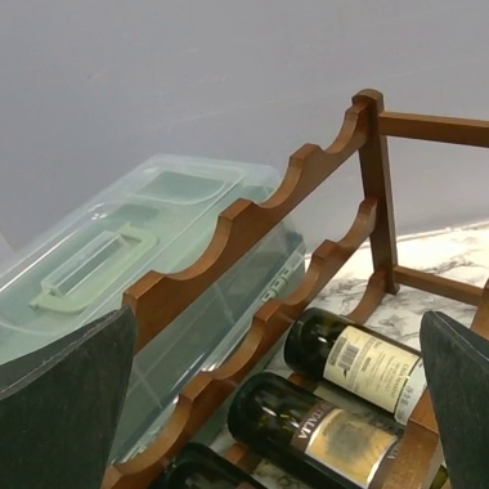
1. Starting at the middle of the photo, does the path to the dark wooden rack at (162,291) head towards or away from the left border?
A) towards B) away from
A) towards
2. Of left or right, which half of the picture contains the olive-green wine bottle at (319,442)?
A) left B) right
B) right
